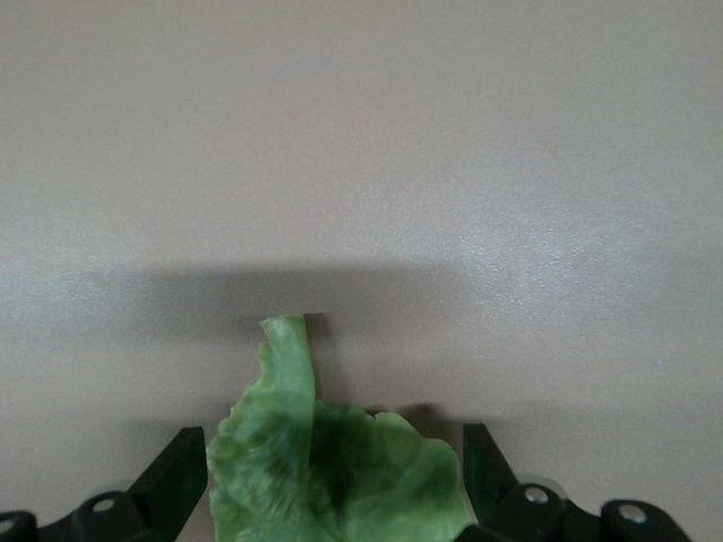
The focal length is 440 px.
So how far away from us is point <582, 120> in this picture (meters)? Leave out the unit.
0.168
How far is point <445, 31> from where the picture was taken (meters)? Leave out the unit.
0.172
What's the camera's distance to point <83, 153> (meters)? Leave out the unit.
0.182
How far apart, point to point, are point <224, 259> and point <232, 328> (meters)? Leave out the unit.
0.028
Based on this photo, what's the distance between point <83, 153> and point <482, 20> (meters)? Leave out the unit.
0.173
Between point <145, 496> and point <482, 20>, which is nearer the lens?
point <145, 496>
